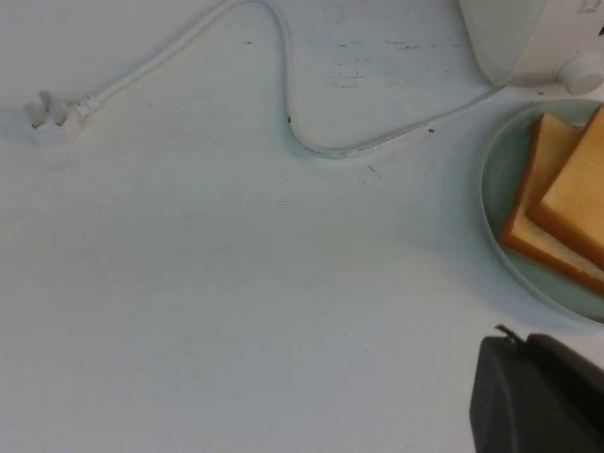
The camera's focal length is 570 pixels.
For point 474,321 versus point 374,148, closer to the camera is point 474,321.
The z-distance from the camera to point 128,169 is 41.8 centimetres.
In camera coordinates, point 562,73 has a depth of 42.9 centimetres.
The plate at 503,188 has a depth from the camera of 42.3 centimetres.
In the real scene, point 380,314 and the plate at 503,188 are separated by 13.8 centimetres, point to point.
Between point 577,170 and point 474,321, the distance is 12.3 centimetres.
